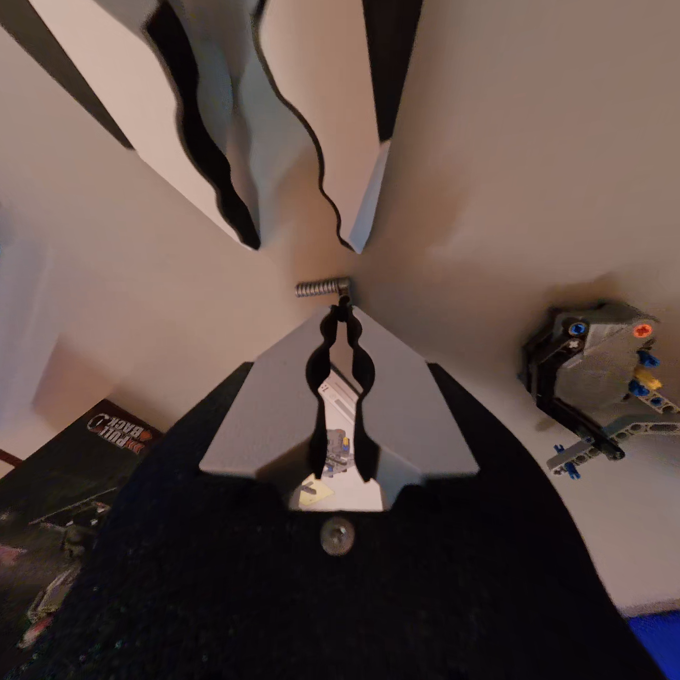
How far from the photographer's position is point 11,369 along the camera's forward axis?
0.226 m

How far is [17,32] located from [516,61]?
0.161 m

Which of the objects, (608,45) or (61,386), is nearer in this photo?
(608,45)

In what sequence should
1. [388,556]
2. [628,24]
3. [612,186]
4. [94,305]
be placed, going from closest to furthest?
[388,556] < [628,24] < [612,186] < [94,305]

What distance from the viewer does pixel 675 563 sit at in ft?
0.818

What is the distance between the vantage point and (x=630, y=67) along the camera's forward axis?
112 millimetres

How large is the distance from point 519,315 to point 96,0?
195mm

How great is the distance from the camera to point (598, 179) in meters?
0.130

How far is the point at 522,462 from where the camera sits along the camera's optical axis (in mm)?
67

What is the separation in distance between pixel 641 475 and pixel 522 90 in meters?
0.263

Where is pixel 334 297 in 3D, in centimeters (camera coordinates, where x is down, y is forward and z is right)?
(-2.5, 17.0, -0.3)

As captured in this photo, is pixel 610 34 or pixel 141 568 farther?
pixel 610 34

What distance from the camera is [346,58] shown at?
68 millimetres

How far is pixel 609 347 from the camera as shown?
0.134 metres

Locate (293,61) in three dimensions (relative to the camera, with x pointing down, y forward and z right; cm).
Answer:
(-6.7, 6.9, -1.1)

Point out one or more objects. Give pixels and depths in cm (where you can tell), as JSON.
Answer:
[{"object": "short black pin", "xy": [343, 301]}, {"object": "grey table", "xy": [478, 184], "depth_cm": 13.6}, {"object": "dark set box", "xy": [73, 460], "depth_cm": 19.2}]

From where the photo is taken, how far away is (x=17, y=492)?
0.166m

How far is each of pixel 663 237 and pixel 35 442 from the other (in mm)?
483
